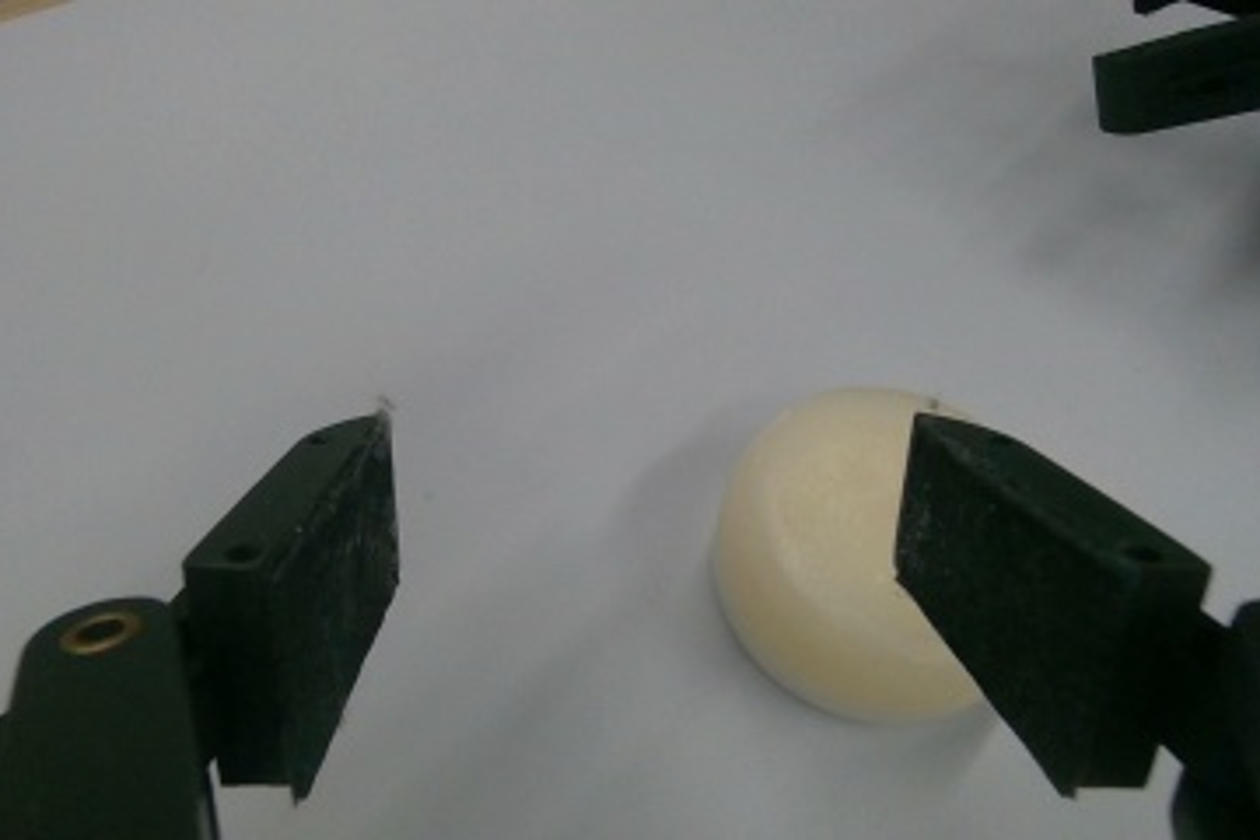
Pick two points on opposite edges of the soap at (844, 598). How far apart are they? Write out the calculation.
True span ≈ 6.4 cm
Edge pixels: (834, 393), (851, 715)
Span in pixels = √((851 - 834)² + (715 - 393)²) = 322 px
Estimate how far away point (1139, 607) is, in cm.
6.5
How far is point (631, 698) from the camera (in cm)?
15.7
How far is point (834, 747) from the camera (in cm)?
15.2
